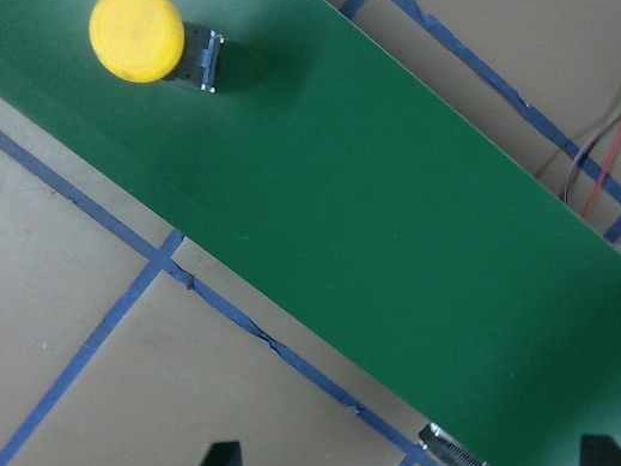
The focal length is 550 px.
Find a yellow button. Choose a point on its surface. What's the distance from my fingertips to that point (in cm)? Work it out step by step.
Where the fingertips would meet: at (408, 455), depth ≈ 16.0 cm
Yellow button: at (137, 23), depth ≈ 25.6 cm
Ahead = object depth − fingertip depth = 25.6 − 16.0 = 9.6 cm
Right of the fingertips ≈ -11.9 cm
Down from the fingertips ≈ -16.4 cm
Distance = √(ahead² + right² + down²) = √(9.6² + (-11.9)² + (-16.4)²) = 22.4 cm
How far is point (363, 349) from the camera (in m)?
0.325
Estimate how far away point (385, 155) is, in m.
0.304
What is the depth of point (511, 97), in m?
0.368
